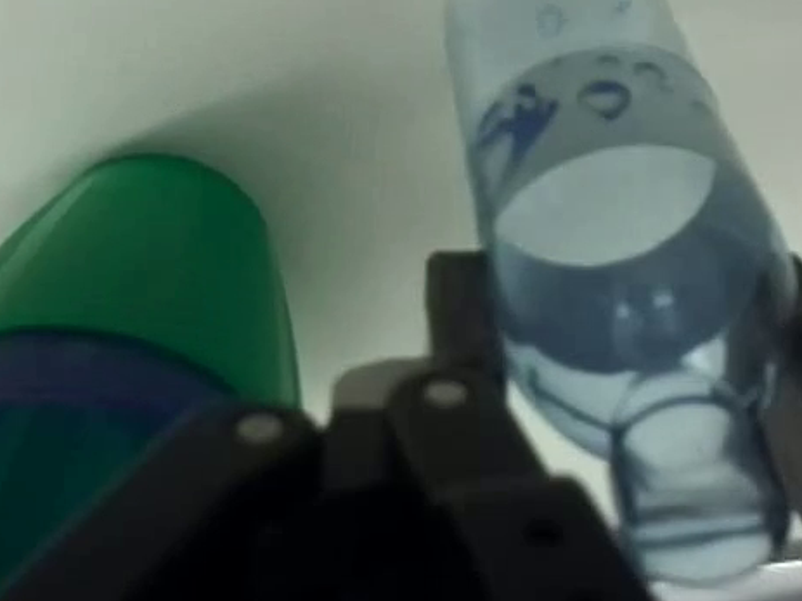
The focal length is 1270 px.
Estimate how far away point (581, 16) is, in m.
0.18
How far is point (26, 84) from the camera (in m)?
0.27
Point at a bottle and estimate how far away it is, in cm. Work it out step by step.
Location: (626, 227)
Edges: (490, 274), (773, 218)
Size in pixels = sqrt((773 - 490)^2 + (274 - 218)^2) = 288 px
True size: about 3.4 cm
Distance from the camera = focal length * true size / size in pixels = 1270 * 3.4 / 288 = 15.0 cm
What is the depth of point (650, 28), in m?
0.18
